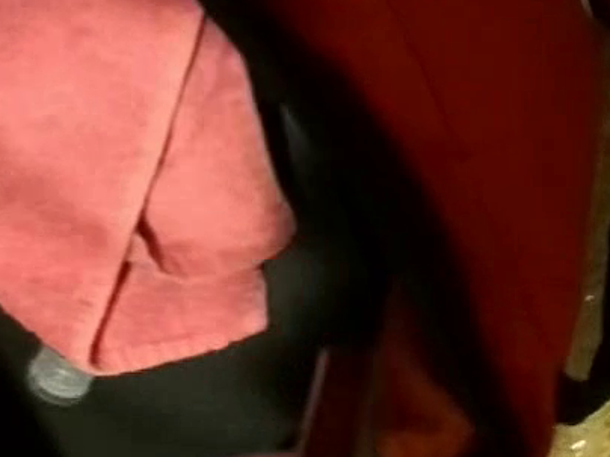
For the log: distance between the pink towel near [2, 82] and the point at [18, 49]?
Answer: Straight line: 1.1 centimeters.
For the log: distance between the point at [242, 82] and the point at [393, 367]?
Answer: Straight line: 12.6 centimeters.
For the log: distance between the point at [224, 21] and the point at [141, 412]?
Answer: Straight line: 22.4 centimeters.
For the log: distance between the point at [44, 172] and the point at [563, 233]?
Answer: Straight line: 16.5 centimeters.
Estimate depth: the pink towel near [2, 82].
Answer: That's 33.4 centimeters.
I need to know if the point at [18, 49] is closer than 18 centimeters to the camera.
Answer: Nope.
